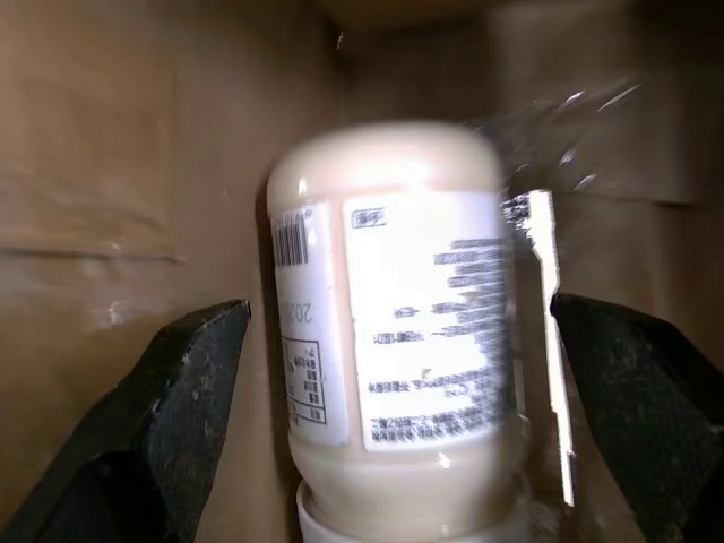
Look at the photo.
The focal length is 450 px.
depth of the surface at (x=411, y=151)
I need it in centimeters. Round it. Depth: 9 cm.
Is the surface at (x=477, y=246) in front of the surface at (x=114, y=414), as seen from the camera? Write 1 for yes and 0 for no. 0
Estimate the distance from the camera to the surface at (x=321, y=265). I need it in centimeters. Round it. Close to 9 cm.
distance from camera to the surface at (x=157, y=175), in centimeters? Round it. The depth is 9 cm.
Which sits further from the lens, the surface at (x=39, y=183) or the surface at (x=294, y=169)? Probably the surface at (x=294, y=169).
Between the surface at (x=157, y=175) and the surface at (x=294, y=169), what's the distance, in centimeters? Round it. It's about 3 cm.
